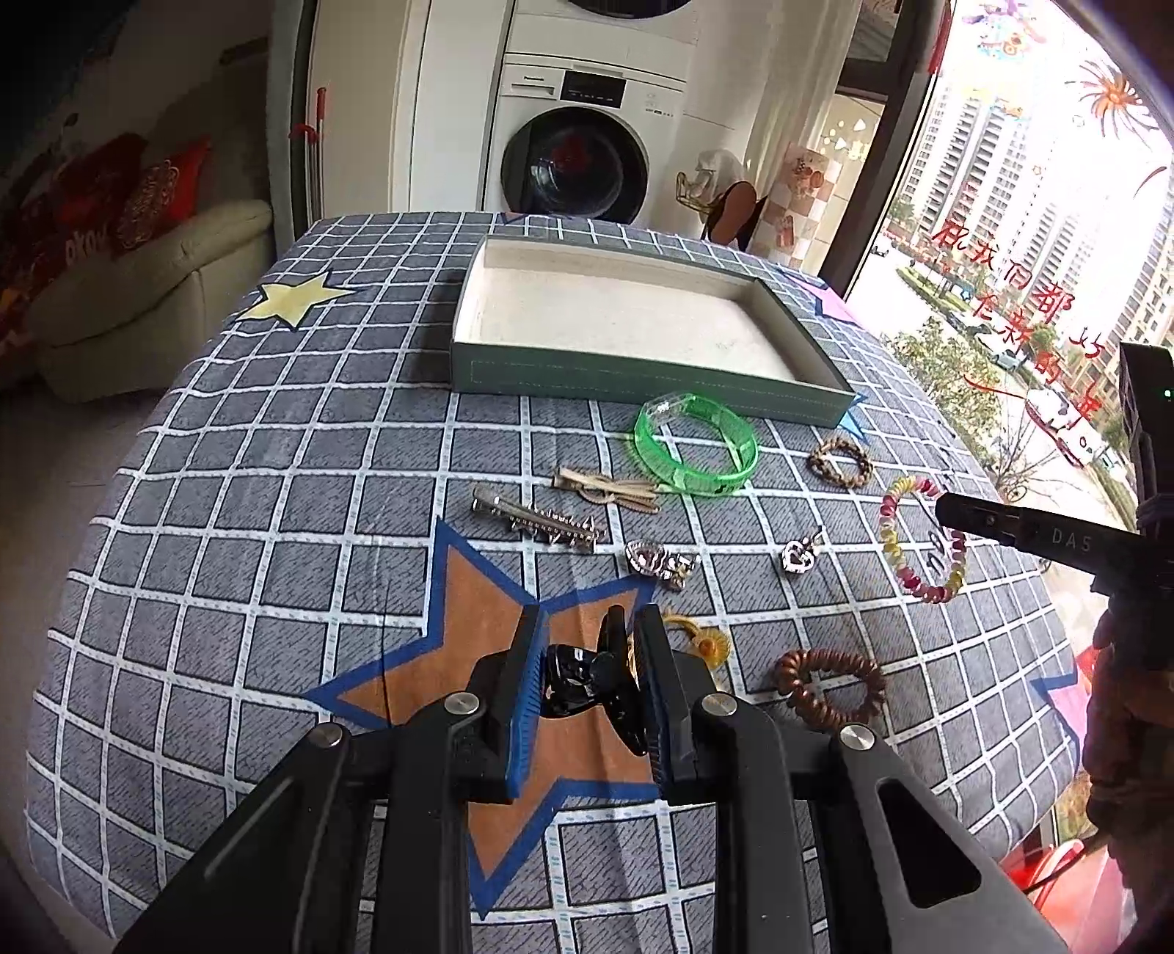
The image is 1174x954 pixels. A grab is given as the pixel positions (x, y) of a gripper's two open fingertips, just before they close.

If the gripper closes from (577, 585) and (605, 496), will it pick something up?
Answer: No

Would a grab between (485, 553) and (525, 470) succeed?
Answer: Yes

